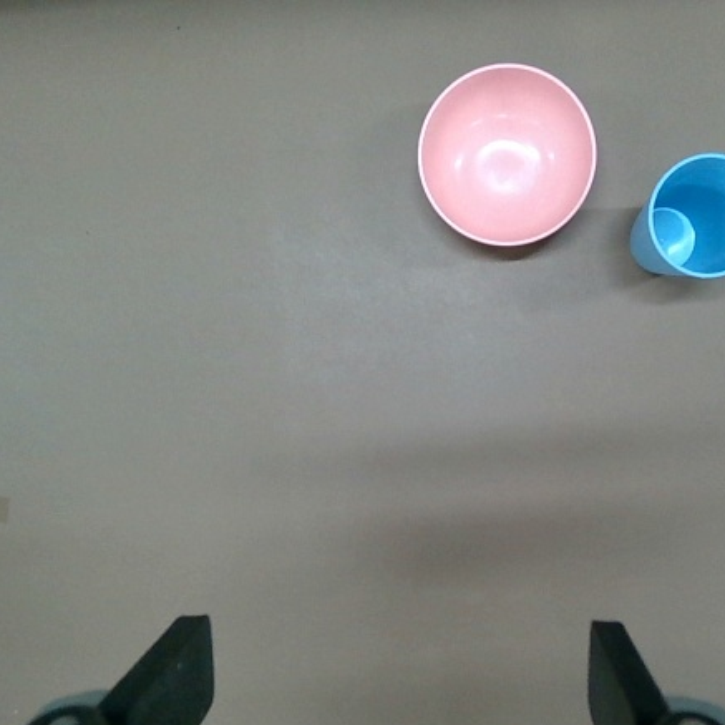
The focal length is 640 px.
[request] Give me the width of the bowl at pixel x=508, y=136, please. [millimetres] Leave out the unit.
[reply] 136
[request] How far back from the lens is the bowl at pixel x=508, y=136, in millimetres? Leave out the unit.
[reply] 522
